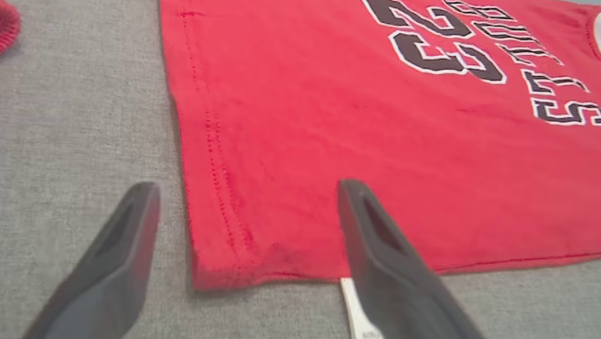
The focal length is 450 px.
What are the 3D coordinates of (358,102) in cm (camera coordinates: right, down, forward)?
(2.8, -3.4, 23.1)

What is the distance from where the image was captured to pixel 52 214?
143 mm

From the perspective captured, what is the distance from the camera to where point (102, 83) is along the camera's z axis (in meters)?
0.185

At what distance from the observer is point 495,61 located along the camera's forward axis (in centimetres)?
31.6

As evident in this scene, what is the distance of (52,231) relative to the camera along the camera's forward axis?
0.140m

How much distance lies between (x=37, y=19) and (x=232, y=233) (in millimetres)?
143

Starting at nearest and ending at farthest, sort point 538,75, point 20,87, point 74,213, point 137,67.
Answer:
point 74,213, point 20,87, point 137,67, point 538,75

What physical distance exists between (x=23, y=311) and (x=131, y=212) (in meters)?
0.068

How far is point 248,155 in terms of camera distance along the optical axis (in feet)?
0.599

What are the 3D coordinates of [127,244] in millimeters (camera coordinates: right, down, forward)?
(-32, 14, 81)

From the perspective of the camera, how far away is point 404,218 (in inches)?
7.58

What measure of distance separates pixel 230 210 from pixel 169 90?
6.7cm

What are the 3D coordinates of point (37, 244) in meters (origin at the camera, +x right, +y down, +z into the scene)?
(-0.085, 0.024, 0.136)

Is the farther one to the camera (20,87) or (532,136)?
(532,136)

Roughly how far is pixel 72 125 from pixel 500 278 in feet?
0.612

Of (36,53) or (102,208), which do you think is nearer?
(102,208)

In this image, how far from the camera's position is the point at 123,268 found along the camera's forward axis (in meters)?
0.076

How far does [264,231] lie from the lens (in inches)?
6.22

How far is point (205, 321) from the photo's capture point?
144 millimetres

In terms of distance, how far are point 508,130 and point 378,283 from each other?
213mm

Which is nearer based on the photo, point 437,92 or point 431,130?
point 431,130

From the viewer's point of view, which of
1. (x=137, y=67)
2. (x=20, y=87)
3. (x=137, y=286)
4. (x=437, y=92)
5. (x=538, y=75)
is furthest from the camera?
(x=538, y=75)

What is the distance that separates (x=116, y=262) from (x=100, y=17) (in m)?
0.178
